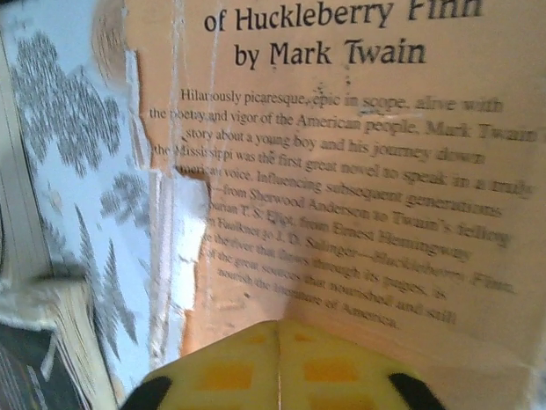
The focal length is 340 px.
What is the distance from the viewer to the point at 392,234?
0.085 m

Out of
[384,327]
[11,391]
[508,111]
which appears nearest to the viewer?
[508,111]

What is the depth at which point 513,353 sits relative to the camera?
0.257ft

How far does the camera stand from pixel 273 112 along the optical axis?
9.3 centimetres

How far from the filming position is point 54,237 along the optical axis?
18.0 cm

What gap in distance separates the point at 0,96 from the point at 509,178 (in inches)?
8.64

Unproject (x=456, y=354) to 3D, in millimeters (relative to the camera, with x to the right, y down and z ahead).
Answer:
(45, 37, 84)

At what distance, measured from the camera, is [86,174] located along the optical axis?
0.159m

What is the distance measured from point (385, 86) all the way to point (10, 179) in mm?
185

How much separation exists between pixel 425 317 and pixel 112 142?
0.134m

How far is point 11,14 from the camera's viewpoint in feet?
0.545

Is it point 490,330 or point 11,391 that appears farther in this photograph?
point 11,391

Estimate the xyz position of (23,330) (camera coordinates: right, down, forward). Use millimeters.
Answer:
(-132, 66, 179)

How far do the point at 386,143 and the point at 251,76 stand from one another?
4.1 cm

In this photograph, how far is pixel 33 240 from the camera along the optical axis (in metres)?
0.179

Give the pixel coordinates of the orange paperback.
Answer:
[342,171]

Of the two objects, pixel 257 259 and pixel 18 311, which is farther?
pixel 18 311

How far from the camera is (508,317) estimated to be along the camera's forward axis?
77 mm
